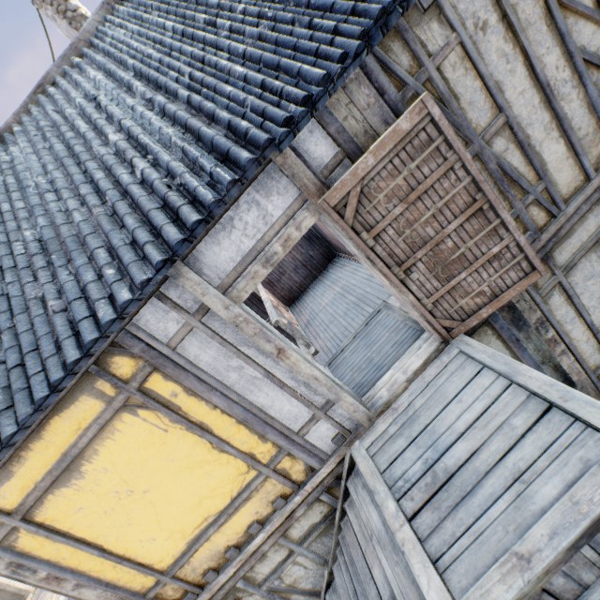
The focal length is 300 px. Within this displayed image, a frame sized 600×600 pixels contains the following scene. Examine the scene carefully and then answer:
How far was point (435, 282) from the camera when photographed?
123 inches

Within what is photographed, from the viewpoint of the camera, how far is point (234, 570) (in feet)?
12.2

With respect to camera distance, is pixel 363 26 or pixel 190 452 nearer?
pixel 363 26

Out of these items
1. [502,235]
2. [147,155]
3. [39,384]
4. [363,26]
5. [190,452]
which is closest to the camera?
[363,26]

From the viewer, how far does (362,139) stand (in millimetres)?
2797

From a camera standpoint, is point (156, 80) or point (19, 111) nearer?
point (156, 80)

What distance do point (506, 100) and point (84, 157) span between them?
431cm

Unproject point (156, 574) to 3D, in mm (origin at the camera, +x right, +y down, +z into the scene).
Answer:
(-1676, 3194, 3494)

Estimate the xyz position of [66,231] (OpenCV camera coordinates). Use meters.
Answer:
(-2.15, -0.63, 2.75)

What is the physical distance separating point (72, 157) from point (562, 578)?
5.70 metres

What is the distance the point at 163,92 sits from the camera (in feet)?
9.74

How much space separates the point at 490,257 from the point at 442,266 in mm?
477

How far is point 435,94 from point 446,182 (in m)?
0.90

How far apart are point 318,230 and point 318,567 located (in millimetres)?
6534

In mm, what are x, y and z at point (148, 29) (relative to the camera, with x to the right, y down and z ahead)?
(-1809, -3231, 3584)

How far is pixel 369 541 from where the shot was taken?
308cm

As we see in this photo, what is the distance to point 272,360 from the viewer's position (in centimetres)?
317

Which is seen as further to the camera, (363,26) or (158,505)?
(158,505)

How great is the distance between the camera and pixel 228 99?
2406mm

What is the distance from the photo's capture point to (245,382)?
10.4 ft

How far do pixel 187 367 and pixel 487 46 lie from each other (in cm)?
420

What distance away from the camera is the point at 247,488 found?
137 inches

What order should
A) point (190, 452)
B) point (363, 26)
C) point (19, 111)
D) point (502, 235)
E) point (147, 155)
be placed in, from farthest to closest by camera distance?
point (19, 111) → point (190, 452) → point (502, 235) → point (147, 155) → point (363, 26)
